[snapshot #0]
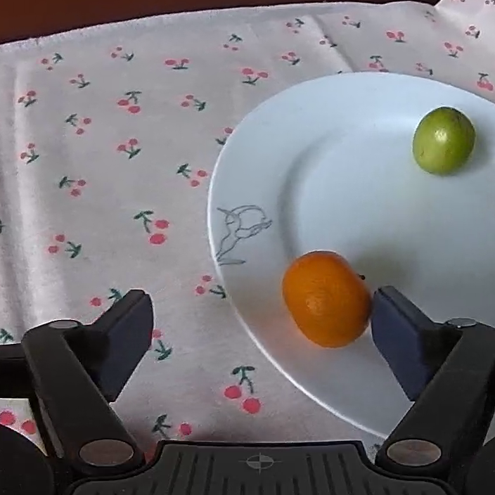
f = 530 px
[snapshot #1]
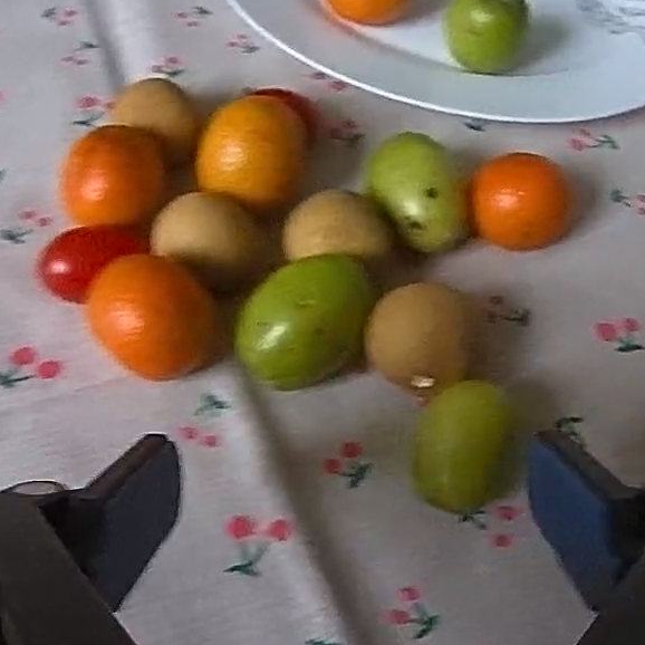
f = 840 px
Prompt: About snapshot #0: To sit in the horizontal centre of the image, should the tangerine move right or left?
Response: left

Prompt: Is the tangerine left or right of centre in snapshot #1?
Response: left

